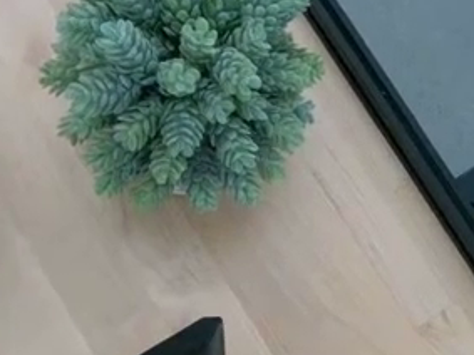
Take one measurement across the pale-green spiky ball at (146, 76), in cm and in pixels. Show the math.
Physical size ≈ 14.9 cm
Endpoints: (42, 76), (320, 76)
Apparent size = 320 - 42 = 278 px
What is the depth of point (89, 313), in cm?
34.5
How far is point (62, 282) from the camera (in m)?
0.345
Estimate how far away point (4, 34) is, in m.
0.366
